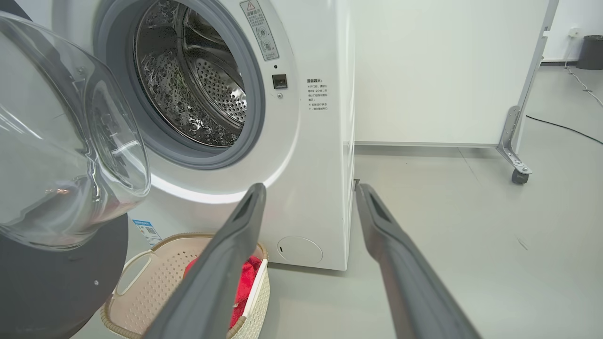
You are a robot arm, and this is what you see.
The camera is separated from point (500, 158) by 0.90 meters.
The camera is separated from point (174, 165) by 0.49 meters.
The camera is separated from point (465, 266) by 0.54 meters.
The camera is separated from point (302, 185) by 0.42 meters.
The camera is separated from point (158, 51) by 0.59 meters.
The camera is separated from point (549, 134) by 1.01 meters.
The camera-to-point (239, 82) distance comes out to 0.70 meters.
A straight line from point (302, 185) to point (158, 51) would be 0.53 meters long.
